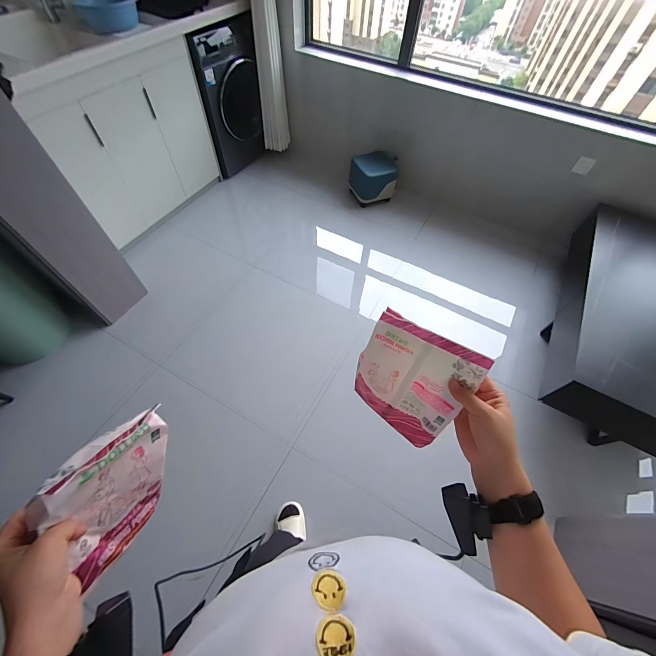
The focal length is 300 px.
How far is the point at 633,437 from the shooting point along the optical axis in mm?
1309

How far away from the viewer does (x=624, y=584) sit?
0.98m

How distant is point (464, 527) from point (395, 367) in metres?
0.21

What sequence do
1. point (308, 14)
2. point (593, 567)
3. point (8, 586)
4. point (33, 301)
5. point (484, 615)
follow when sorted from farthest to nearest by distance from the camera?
point (308, 14) → point (33, 301) → point (593, 567) → point (8, 586) → point (484, 615)

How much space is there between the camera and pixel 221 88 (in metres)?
2.07

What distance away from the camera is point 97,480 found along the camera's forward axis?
380 mm

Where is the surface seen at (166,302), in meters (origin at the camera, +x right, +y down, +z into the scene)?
(-1.107, -0.174, 2.077)

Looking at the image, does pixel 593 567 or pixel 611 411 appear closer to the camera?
pixel 593 567

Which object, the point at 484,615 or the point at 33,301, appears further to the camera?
the point at 33,301

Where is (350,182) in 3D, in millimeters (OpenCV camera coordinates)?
(183, -1168, 2426)

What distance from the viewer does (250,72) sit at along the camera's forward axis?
214.6cm

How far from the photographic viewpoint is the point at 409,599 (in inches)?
7.79

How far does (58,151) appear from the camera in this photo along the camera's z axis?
4.596 feet

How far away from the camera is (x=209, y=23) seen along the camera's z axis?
1.78m

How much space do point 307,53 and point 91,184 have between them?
1.75 m

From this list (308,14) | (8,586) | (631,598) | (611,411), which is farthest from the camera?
(308,14)

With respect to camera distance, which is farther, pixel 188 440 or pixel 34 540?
pixel 188 440

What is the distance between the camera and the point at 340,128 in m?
2.46

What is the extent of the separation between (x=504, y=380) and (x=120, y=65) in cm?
259.2

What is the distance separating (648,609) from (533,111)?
253.6 centimetres

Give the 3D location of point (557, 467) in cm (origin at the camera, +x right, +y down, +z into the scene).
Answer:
(97.4, 59.4, 128.6)

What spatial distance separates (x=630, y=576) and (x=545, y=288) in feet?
5.46

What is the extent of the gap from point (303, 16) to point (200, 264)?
1831mm
